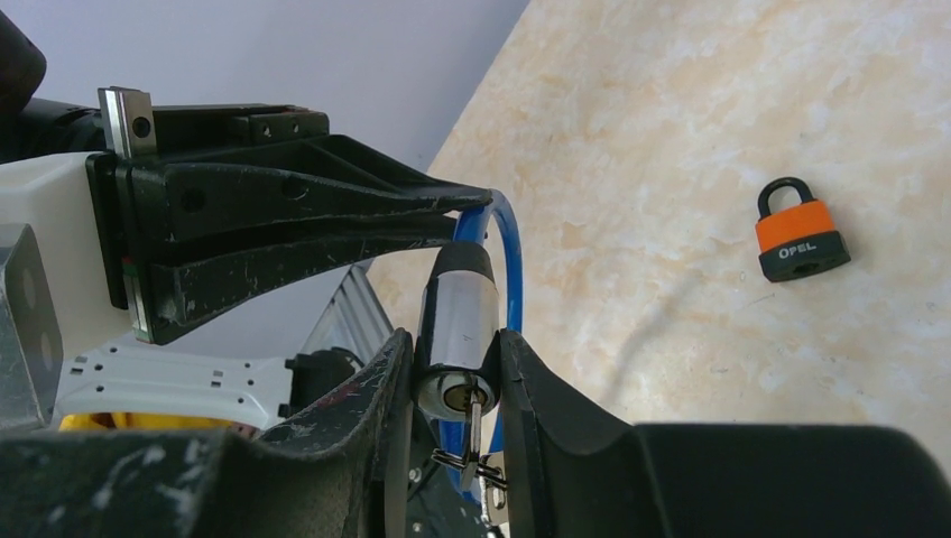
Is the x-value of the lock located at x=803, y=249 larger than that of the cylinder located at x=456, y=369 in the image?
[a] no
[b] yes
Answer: [b] yes
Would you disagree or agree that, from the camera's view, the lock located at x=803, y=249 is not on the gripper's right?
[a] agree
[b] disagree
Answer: [b] disagree
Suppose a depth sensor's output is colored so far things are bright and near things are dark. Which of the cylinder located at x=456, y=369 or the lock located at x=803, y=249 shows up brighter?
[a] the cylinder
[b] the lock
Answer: [b] the lock
